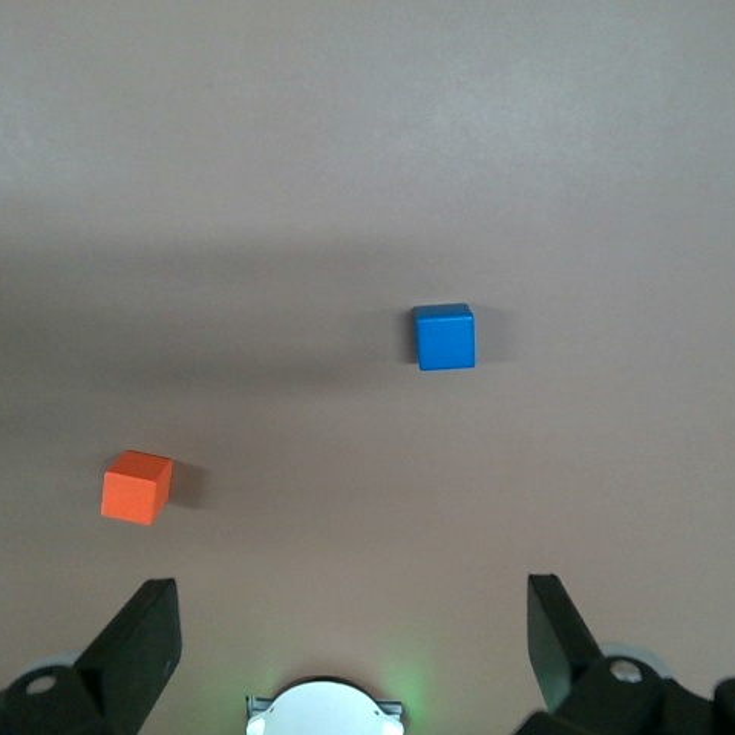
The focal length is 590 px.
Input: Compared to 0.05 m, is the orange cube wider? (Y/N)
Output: Y
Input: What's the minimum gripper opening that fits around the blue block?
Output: 0.049 m
